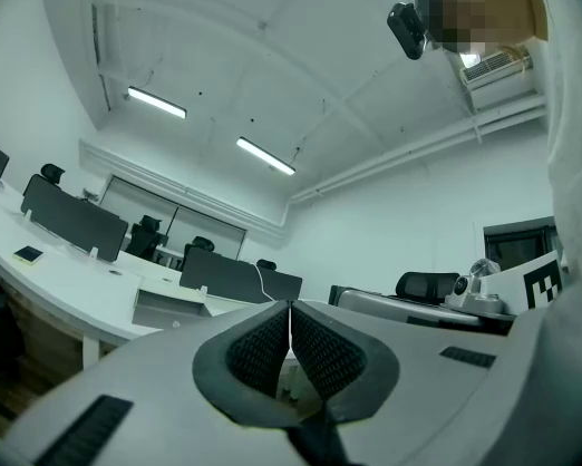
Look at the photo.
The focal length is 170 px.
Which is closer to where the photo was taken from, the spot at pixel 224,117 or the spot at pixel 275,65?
The spot at pixel 275,65.
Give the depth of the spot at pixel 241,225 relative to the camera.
Approx. 13.4 feet.
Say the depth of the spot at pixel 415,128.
Approx. 6.5 feet.
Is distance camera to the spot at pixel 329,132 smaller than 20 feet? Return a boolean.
True
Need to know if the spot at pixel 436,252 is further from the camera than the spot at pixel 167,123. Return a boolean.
False
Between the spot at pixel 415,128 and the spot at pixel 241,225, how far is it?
Approx. 13.3 feet.
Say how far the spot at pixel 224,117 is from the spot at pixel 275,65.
Approx. 5.0 feet.
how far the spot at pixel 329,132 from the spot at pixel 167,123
Approx. 11.4 feet.
